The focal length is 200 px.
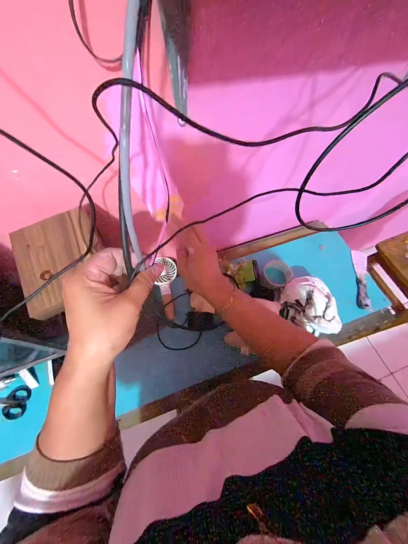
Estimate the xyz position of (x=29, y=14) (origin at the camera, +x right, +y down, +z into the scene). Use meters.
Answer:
(-0.181, -0.267, 0.212)

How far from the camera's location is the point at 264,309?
0.548 metres

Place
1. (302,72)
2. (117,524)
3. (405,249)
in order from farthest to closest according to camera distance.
(405,249), (302,72), (117,524)

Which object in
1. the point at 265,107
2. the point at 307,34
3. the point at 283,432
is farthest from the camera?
the point at 265,107

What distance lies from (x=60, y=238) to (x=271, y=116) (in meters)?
0.417

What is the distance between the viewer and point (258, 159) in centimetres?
42.4

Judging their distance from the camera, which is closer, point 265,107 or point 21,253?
point 21,253

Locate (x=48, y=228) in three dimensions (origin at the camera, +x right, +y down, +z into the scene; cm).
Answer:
(-24.0, -6.7, 31.5)

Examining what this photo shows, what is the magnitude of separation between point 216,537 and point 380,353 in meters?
1.551

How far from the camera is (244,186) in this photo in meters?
0.459

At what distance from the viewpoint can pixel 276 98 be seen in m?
0.349

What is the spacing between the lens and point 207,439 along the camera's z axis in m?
0.255

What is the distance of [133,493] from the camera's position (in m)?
0.212

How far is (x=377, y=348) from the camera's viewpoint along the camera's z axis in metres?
1.273

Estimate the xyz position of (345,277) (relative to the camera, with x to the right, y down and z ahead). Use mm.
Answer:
(455, 17, 655)

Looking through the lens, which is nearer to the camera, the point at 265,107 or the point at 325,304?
the point at 265,107

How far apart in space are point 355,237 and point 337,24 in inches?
49.35

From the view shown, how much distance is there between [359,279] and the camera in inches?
25.55

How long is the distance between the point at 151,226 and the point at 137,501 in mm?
341

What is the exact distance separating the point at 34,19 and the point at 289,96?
0.351 m

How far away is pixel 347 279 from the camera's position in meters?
0.650

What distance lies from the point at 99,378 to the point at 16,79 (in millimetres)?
335

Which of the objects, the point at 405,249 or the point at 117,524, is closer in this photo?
the point at 117,524
